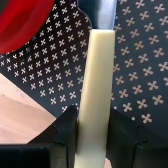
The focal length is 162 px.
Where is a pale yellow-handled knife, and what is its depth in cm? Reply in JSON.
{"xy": [96, 78], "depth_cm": 8.7}
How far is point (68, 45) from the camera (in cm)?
16.3
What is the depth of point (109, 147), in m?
0.085
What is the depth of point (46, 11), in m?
0.161
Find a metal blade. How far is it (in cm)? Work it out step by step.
Position in the image: (104, 8)
Endpoints: (83, 11), (115, 11)
Size in pixels = 115 - 83 = 32 px
Real size ~ 2.0 cm
Distance = focal length * real size / size in pixels = 162 * 2.0 / 32 = 10.1 cm
